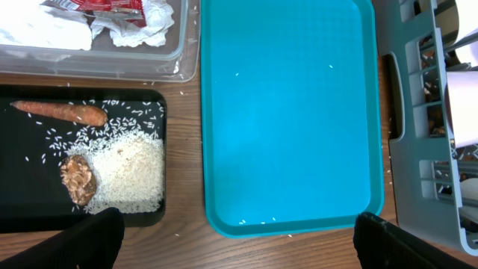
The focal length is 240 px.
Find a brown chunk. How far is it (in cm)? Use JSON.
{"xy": [78, 180], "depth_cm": 32.9}
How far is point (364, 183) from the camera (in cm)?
42.2
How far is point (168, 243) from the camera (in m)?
0.367
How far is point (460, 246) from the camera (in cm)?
33.3
